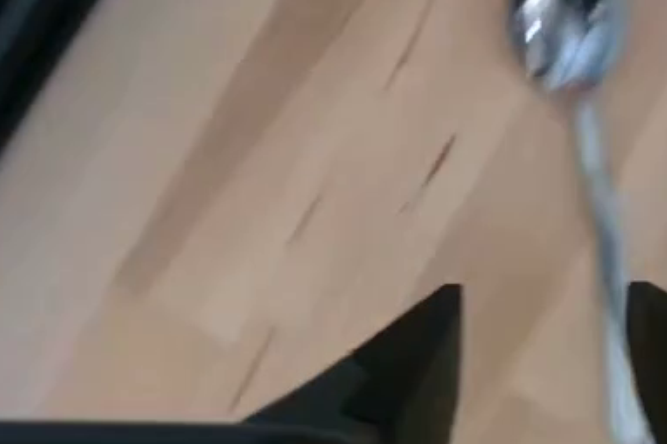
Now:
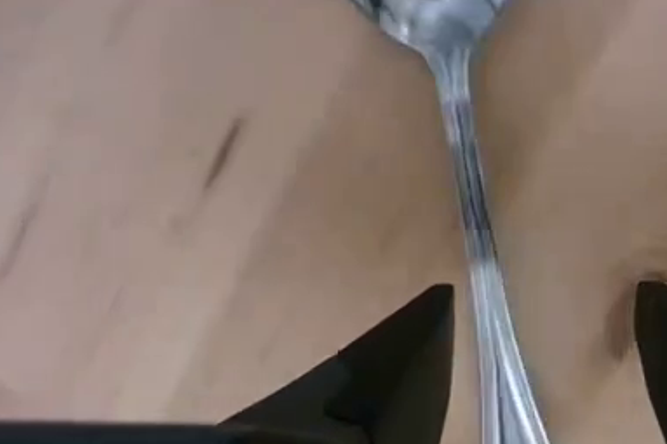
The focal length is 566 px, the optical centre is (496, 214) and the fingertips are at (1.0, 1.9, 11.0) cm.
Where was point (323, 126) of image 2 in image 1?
[500, 146]
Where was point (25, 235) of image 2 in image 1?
[312, 216]
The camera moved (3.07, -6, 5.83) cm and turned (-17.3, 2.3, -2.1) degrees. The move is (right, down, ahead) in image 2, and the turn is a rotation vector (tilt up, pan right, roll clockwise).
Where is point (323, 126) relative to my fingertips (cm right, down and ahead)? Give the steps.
Match in image 1: (500, 146)
Lens distortion: small
Without the rotation = (500, 146) rotated by (17.3, -2.3, 2.1) degrees = (482, -40)
Disparity in y = -40 - 126 = -166 px
Pixels from centre = -40 - 214 = -254 px
Depth = (focal length × move down - pixels from centre × move ahead) / disparity = (566 × (-6) - (-254) × 5.83) / (-166) = (-3396 - (-1480.82)) / (-166) = -1915.18 / (-166) = 11.5 cm
Right of the camera = (x - centre x) × depth / focal length = (323 - 496) × 11.5 / 566 = -3.5 cm
Down from the camera = (y - centre y) × depth / focal length = (126 - 214) × 11.5 / 566 = -1.8 cm
Offset = (right, down, depth) - fingertips = (-3.5, -1.8, 11.5) - (1.0, 1.9, 11.0) = (-4.5, -3.7, 0.5) cm
Between the fingers? no
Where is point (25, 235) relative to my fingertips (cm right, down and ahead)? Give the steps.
Match in image 1: (312, 216)
Lens distortion: small
Without the rotation = (312, 216) rotated by (17.3, -2.3, 2.1) degrees = (280, 31)
Disparity in x = 280 - 25 = 255 px
Pixels from centre = 280 - 496 = -216 px
Depth = (focal length × move right - pixels from centre × move ahead) / disparity = (566 × 3.07 - (-216) × 5.83) / 255 = (1737.62 - (-1259.28)) / 255 = 2996.9 / 255 = 11.8 cm
Right of the camera ≈ -10.0 cm
Down from the camera ≈ 0.5 cm
Offset = (right, down, depth) - fingertips = (-10.0, 0.5, 11.8) - (1.0, 1.9, 11.0) = (-11.0, -1.4, 0.8) cm
Between the fingers? no
